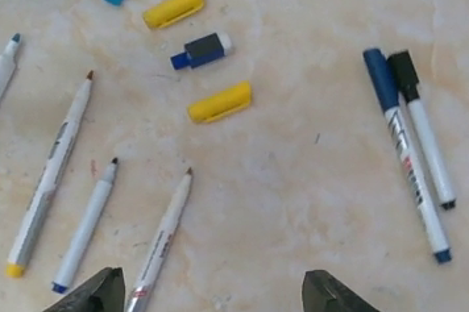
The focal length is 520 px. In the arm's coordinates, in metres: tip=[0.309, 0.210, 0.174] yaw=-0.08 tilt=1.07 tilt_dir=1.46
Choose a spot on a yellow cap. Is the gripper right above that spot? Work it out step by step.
Yellow cap: at (182, 5)
Going straight down, the gripper lands at: (202, 298)
Gap right in the picture ≈ -0.015 m
Gap up in the picture ≈ 0.184 m
Picture right, in the arm's axes = (cos(yaw), sin(yaw)) = (cos(-0.08), sin(-0.08)) = (0.997, -0.080)
Picture up, in the arm's axes = (-sin(yaw), cos(yaw)) = (0.080, 0.997)
Move = gap right × picture right + gap up × picture up = -0.015 × (0.997, -0.080) + 0.184 × (0.080, 0.997) = (0.000, 0.185) m
New position = tip + move = (0.309, 0.210) + (0.000, 0.185) = (0.309, 0.395) m
Distance to move = √(0.000² + 0.185²) = 0.185 m
Lined up (within 0.02 m)? 0.185 ≥ 0.02, so no
